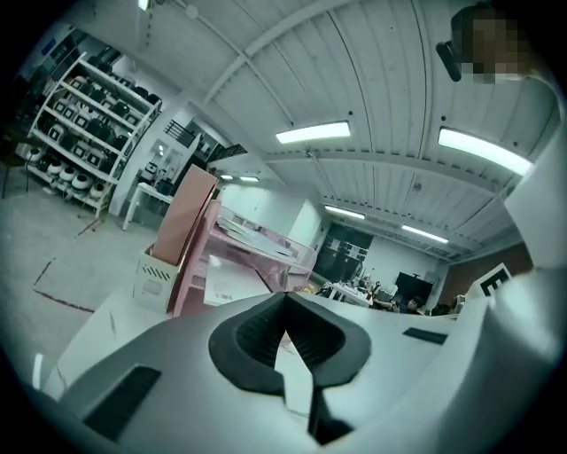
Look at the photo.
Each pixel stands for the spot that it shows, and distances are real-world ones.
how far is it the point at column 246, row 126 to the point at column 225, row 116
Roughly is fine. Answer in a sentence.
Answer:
The estimated distance from the point at column 225, row 116 to the point at column 246, row 126 is 51cm.
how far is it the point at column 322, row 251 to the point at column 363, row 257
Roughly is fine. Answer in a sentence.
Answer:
The estimated distance from the point at column 363, row 257 to the point at column 322, row 251 is 133cm.
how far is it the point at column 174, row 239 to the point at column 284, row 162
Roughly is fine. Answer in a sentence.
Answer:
The estimated distance from the point at column 284, row 162 to the point at column 174, row 239 is 341cm.
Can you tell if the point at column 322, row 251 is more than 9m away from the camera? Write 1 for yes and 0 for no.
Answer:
0
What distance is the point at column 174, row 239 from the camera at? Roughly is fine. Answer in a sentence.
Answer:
The distance from the camera to the point at column 174, row 239 is 22cm.
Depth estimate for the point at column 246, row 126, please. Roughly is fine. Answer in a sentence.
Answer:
The camera sees the point at column 246, row 126 at a depth of 248cm.
